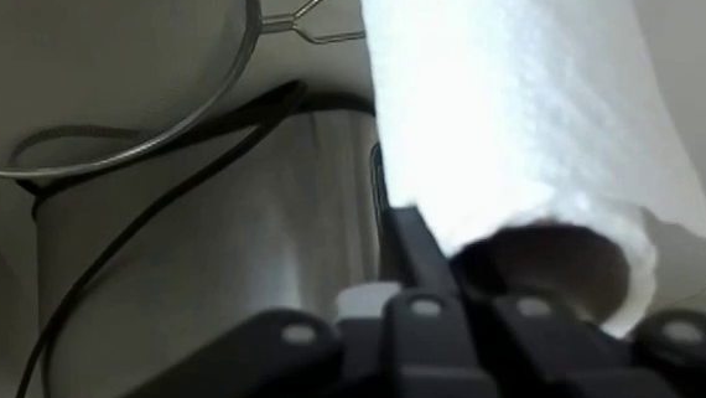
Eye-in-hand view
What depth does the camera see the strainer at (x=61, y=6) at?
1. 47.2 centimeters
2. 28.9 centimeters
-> 1
